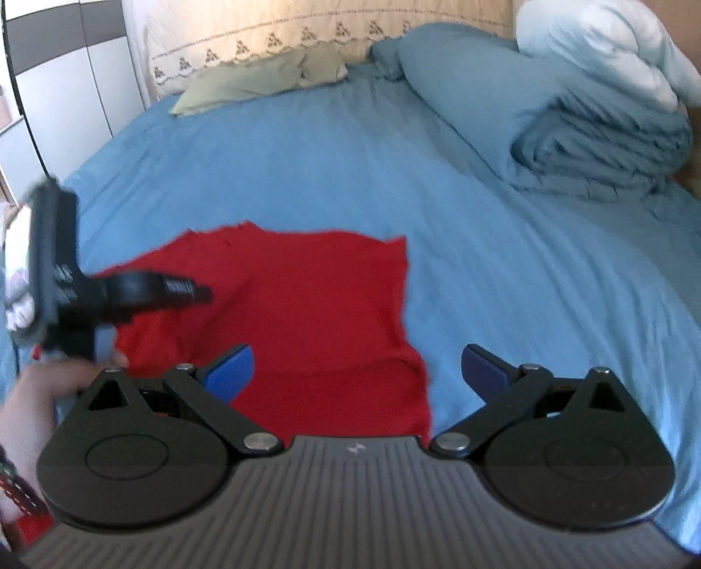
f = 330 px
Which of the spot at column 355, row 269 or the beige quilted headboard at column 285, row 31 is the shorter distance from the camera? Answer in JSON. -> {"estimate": "spot at column 355, row 269"}
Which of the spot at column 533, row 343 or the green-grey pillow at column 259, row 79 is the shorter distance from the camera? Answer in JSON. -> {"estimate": "spot at column 533, row 343"}
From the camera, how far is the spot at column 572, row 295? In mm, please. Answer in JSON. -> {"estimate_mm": 300}
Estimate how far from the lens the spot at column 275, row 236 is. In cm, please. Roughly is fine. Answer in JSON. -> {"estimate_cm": 41}
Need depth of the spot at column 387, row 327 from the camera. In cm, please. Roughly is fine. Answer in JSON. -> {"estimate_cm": 30}
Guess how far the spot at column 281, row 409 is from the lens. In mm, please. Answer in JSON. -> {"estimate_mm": 257}
